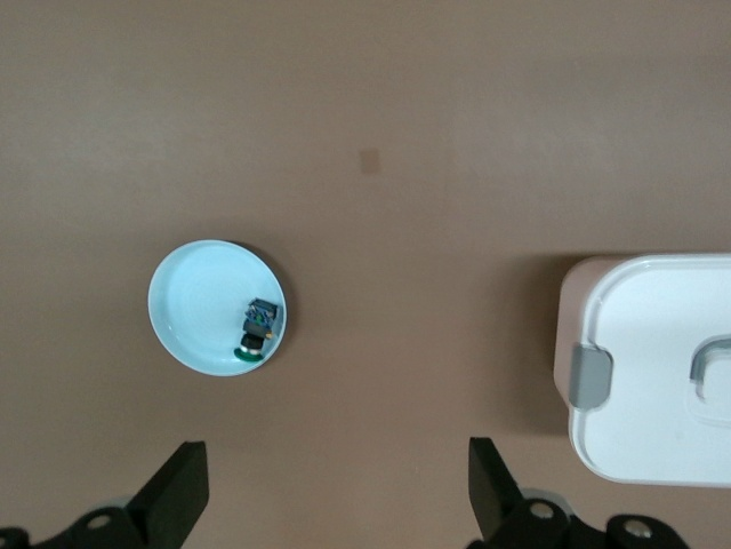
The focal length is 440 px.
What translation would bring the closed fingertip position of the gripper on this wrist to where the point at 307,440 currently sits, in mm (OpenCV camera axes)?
(-78, 169, 469)

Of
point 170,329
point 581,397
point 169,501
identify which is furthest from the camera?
point 170,329

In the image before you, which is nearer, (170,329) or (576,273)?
(576,273)

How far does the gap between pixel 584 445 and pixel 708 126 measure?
399 mm

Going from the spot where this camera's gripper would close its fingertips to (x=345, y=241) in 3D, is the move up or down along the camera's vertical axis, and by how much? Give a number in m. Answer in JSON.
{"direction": "up", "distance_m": 0.110}

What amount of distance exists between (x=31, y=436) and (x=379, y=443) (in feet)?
1.717

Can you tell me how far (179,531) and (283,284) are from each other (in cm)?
46.7

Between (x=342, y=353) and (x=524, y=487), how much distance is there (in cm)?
32.6

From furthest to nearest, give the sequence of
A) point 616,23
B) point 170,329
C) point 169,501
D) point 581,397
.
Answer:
point 170,329
point 616,23
point 581,397
point 169,501

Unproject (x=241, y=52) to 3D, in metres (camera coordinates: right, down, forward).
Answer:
(-0.154, -0.274, 0.530)

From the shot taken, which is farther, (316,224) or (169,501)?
(316,224)

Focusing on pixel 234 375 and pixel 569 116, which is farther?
pixel 234 375

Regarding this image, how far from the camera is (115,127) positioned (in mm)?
557

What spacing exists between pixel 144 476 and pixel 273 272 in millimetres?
381

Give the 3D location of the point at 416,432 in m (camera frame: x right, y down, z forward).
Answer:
(0.066, 0.215, 0.621)

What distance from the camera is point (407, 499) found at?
64.4 cm

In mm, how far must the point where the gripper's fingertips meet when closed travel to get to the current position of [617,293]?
349

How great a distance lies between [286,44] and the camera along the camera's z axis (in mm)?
525

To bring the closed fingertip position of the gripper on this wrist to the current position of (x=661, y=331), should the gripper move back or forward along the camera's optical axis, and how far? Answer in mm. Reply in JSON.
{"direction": "forward", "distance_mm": 252}

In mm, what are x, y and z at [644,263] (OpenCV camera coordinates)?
(254, -15, 404)

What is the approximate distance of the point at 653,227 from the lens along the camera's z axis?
0.544 meters

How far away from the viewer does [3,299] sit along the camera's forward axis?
61.5cm

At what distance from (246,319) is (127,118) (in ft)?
0.966

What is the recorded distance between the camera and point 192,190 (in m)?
0.568

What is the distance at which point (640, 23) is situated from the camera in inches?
19.64

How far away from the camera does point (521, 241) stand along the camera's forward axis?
558mm

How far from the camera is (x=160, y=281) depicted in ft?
1.910
